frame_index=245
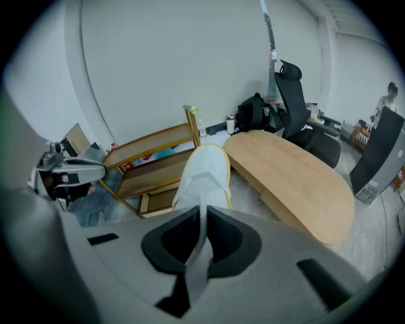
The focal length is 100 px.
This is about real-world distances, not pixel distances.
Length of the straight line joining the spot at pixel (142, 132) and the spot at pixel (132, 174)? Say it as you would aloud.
thirty-seven centimetres

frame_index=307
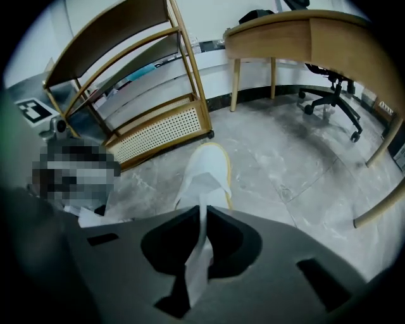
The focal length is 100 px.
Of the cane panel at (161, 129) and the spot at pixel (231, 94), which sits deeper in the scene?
the spot at pixel (231, 94)

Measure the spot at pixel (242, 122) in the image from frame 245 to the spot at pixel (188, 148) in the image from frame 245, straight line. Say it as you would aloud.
fifty-eight centimetres

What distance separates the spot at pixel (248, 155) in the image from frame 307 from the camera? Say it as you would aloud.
thirty-five centimetres

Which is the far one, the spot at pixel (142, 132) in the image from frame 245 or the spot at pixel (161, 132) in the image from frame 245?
the spot at pixel (142, 132) in the image from frame 245

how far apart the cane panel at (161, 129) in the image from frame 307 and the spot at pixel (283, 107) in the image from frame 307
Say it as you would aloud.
seventy-eight centimetres

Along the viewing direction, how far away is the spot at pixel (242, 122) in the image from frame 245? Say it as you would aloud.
eighty-six centimetres

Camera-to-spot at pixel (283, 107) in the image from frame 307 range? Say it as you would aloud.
fifty centimetres

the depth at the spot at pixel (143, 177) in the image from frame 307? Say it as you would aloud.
forty-one centimetres

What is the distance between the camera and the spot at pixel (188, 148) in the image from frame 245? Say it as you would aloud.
eighty-seven centimetres

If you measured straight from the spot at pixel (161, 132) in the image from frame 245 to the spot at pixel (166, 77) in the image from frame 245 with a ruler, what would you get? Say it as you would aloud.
forty-four centimetres

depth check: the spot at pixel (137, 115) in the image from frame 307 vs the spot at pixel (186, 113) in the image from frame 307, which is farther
the spot at pixel (137, 115) in the image from frame 307

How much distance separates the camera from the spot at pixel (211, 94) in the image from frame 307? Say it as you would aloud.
fifty-six centimetres

